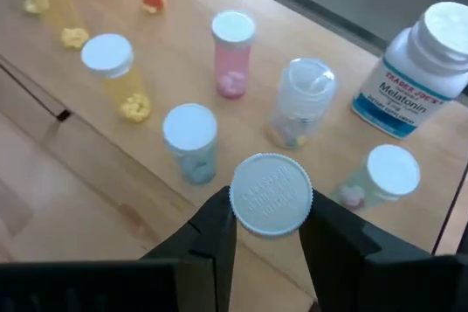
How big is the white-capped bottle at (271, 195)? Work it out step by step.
Actual size ≈ 2.6 cm
Edges: (271, 153), (271, 236)
Size in the image = 236 - 153 = 83 px
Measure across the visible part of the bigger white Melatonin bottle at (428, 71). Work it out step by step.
Actual size ≈ 4.9 cm
Edges: (390, 43), (459, 93)
Size in the image = sqrt((459 - 390)^2 + (93 - 43)^2) = 85 px
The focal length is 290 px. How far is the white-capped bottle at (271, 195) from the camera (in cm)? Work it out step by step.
Distance = focal length * actual size / size in the image = 290 * 2.6 / 83 = 9.1 cm
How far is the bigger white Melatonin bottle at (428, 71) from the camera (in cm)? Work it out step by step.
Distance = focal length * actual size / size in the image = 290 * 4.9 / 85 = 16.7 cm
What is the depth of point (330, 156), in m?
0.206
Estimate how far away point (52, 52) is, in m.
0.228
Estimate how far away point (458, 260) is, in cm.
3.8
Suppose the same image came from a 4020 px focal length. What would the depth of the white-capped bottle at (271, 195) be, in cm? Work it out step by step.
Distance = focal length * actual size / size in the image = 4020 * 2.6 / 83 = 125.9 cm
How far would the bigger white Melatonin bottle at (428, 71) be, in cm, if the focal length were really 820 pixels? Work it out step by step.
Distance = focal length * actual size / size in the image = 820 * 4.9 / 85 = 47.3 cm
